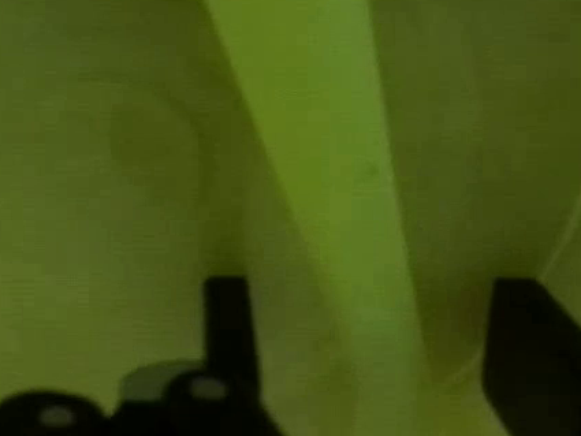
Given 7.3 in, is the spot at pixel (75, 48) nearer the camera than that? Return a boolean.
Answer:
true
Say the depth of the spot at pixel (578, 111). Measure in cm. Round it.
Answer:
about 15 cm
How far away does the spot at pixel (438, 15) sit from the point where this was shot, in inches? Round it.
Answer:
about 6 in
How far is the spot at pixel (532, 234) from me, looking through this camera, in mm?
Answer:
about 163 mm
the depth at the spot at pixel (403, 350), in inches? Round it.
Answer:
about 7 in
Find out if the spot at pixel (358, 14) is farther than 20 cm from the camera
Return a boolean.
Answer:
false
